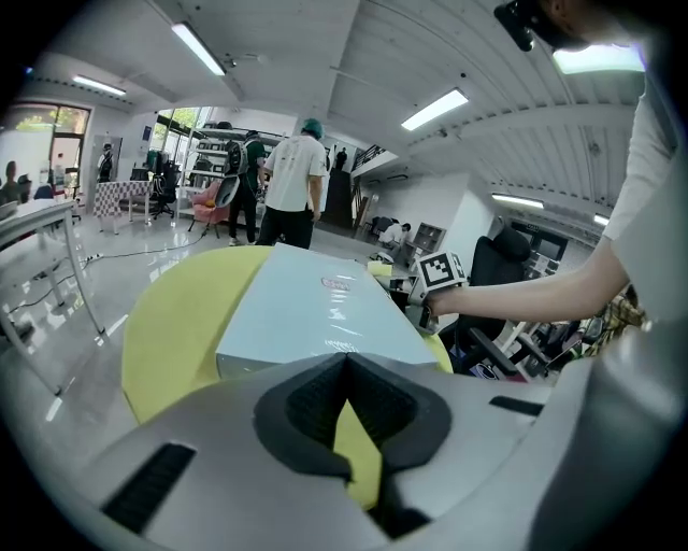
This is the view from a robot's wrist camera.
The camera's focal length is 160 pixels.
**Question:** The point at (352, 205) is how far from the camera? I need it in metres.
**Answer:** About 6.30 meters

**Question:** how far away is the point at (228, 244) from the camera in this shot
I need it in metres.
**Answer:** About 2.11 meters

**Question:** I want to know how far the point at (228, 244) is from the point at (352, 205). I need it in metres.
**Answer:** About 5.25 meters

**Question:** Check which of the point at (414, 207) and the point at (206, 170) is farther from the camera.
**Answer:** The point at (414, 207)

